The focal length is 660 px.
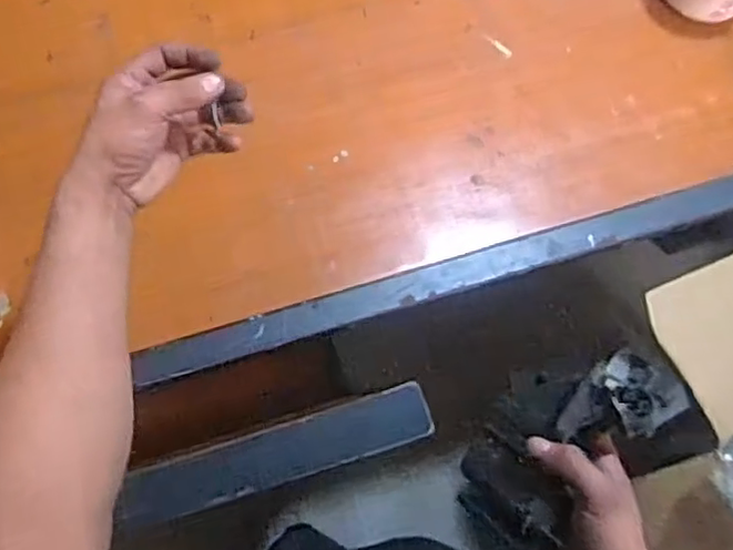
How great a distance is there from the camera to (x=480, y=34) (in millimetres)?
920

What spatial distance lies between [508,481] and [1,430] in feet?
1.205

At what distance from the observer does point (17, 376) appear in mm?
387

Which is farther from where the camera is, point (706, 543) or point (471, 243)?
point (706, 543)

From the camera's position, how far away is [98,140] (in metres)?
0.420

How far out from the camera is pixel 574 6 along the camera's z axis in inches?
38.29

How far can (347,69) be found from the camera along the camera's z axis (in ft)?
2.952

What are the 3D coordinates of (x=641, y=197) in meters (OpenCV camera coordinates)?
(0.336, -0.103, 0.890)

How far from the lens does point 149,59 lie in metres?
0.457

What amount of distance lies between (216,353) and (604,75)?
63.5cm

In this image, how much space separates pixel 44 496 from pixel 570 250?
2.093 ft

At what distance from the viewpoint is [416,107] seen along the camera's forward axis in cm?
88.3

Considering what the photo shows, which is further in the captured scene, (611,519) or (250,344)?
(250,344)

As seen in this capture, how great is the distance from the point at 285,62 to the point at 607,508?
0.653 meters

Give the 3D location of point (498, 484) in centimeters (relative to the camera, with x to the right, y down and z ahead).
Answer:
(9.4, 15.4, 55.7)

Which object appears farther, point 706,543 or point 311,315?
point 706,543

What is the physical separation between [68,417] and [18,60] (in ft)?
2.131

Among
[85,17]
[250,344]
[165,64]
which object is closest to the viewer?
[165,64]

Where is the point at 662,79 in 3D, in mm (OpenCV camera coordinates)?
(391, -269, 938)

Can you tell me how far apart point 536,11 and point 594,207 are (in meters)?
0.301

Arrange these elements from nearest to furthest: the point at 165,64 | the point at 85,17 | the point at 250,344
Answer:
the point at 165,64, the point at 250,344, the point at 85,17

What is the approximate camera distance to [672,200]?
2.949 ft

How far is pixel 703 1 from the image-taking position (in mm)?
921
